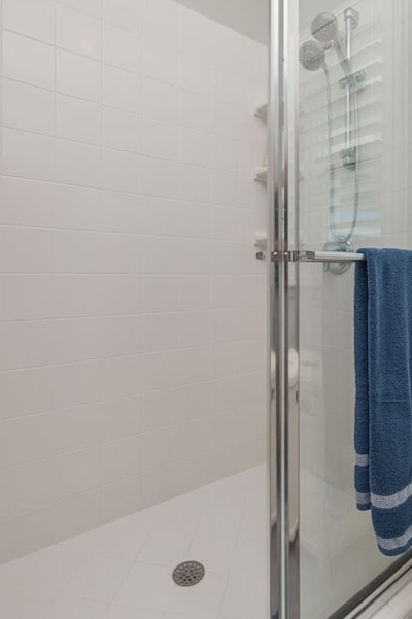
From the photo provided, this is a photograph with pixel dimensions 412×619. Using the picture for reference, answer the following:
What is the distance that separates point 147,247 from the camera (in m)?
1.60

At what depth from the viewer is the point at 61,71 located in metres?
1.37

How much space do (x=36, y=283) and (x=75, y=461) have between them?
0.63m

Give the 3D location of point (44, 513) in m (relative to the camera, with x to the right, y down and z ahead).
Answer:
(-0.52, 0.66, 1.48)

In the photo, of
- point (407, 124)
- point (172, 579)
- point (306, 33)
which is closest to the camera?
point (306, 33)

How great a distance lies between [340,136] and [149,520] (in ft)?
4.77

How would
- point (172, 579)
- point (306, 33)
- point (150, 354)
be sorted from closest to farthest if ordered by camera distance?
point (306, 33) < point (172, 579) < point (150, 354)

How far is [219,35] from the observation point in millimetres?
1693

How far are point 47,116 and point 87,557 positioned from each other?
1.42 meters

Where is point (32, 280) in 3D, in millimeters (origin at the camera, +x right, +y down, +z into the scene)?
(-553, -101, 1397)

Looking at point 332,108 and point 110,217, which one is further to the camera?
point 110,217

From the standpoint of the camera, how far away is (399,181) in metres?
1.04

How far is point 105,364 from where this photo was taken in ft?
5.09

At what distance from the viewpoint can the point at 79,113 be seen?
1.42 m

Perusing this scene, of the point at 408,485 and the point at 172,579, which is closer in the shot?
the point at 408,485

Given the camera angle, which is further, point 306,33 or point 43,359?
point 43,359

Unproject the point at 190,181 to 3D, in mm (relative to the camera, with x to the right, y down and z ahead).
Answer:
(-60, -529, 1674)

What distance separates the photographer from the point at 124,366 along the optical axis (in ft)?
5.22

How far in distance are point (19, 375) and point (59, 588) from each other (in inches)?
24.5

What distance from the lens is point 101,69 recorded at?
144 cm

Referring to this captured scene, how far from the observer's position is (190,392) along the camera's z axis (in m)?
1.76

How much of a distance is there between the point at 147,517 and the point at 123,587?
35 cm

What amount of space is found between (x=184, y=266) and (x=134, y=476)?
82cm
